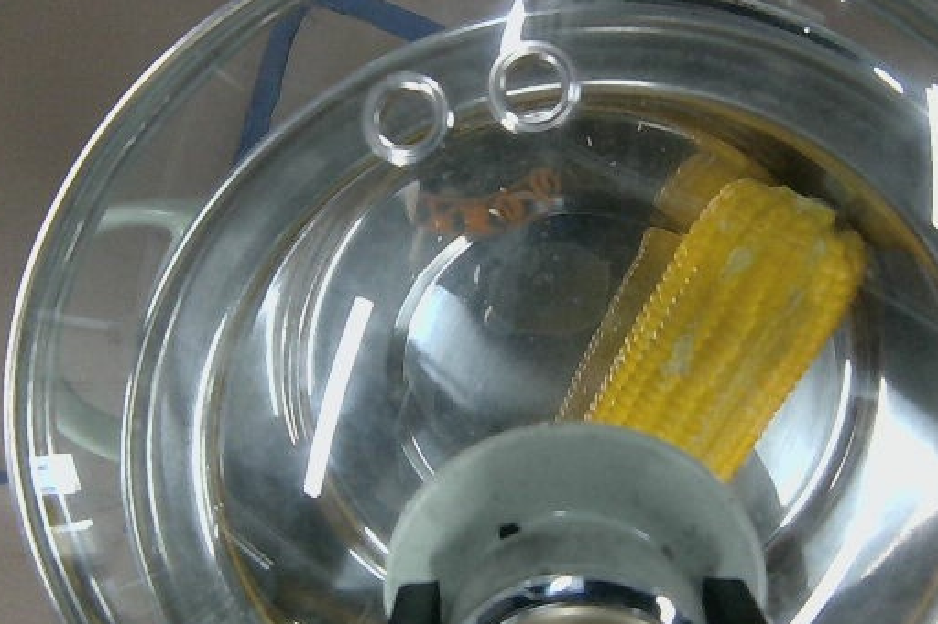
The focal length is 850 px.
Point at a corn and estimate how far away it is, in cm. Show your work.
Location: (763, 277)
Edges: (657, 284), (804, 370)
Size in pixels = √((804 − 657)² + (370 − 284)²) = 170 px
Actual size ≈ 4.9 cm
Depth = focal length × actual size / size in pixels = 850 × 4.9 / 170 = 24.5 cm
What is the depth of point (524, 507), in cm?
15.6
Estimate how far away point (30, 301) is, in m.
0.183
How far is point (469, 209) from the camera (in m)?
0.284
